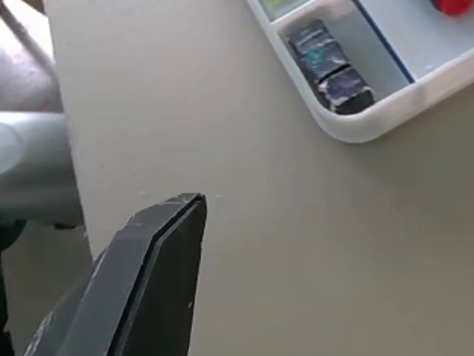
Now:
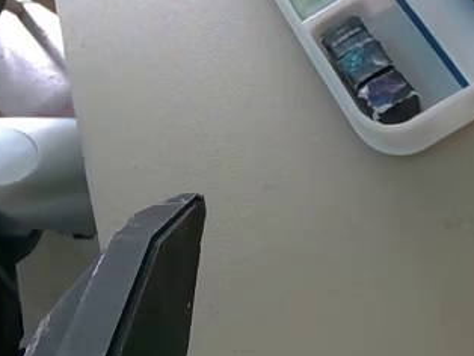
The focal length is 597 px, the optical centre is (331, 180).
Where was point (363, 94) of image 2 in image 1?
[322, 88]
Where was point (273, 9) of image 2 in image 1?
[246, 12]
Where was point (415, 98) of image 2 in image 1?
[368, 93]
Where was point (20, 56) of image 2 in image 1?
out of view
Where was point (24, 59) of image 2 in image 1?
[4, 54]
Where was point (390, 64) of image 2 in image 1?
[347, 62]
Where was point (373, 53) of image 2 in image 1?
[332, 52]
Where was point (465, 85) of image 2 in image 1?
[412, 81]
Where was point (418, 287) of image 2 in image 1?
[369, 258]
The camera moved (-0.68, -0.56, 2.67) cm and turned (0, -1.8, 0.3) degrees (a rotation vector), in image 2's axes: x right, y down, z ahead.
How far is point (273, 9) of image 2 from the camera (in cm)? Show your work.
In image 1: (246, 12)
Lens distortion: small
Without the rotation = (246, 12) rotated by (0, 1.8, -0.3) degrees = (264, 13)
Shift in x = 264 − 273 = -9 px, too small to triangulate
Depth ≈ 25.3 cm
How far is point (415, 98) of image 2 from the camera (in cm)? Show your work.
In image 1: (368, 93)
Lens distortion: small
Without the rotation = (368, 93) rotated by (0, 1.8, -0.3) degrees = (386, 93)
Shift in x = 386 − 415 = -29 px
Pixels from centre = 386 − 331 = 55 px
Depth = (focal length × move right − pixels from centre × move ahead) / shift = (597 × (-0.68) − 55 × 2.67) / (-29) = (-405.96 − 146.85) / (-29) = -552.81 / (-29) = 19.1 cm
